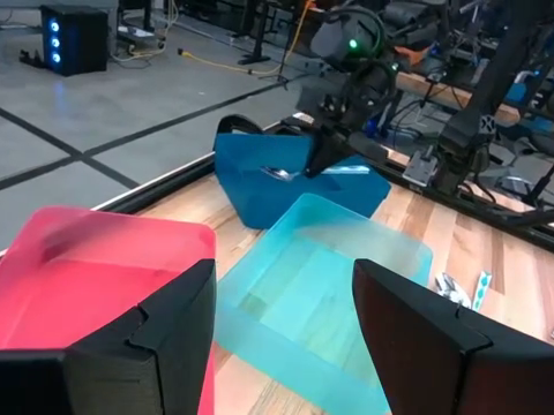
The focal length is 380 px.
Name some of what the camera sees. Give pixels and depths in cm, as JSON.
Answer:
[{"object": "red tray", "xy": [85, 265], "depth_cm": 40.2}]

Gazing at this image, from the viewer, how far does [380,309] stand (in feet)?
0.293

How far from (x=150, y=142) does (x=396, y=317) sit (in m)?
2.517

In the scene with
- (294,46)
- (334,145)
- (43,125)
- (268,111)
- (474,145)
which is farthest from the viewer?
(294,46)

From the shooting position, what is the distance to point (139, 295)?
388 mm

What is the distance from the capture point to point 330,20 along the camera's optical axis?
0.491 metres

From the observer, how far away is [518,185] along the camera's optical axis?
291.9cm

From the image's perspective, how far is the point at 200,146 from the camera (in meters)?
2.510

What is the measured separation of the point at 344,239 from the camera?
0.537m

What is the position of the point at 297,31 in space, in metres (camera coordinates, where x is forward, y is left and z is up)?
(4.484, -0.230, 2.095)

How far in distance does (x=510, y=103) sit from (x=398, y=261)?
6.158 feet

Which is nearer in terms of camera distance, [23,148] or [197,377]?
[197,377]

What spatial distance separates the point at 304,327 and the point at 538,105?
2.421 m

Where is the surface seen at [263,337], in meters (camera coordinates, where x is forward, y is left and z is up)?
(0.343, 0.013, -0.120)

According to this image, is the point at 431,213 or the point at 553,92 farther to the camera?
the point at 553,92

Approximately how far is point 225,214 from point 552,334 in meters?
0.469

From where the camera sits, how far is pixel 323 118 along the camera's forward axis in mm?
551

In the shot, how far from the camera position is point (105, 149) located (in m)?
2.200
